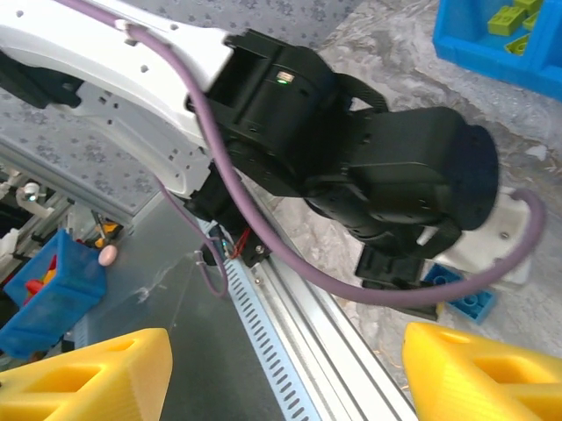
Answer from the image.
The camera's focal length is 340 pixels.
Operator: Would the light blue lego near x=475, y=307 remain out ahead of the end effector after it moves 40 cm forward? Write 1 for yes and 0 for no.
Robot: 0
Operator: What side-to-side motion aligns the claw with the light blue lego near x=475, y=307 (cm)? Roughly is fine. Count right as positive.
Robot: 19
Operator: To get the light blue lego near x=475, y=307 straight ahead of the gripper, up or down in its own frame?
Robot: down
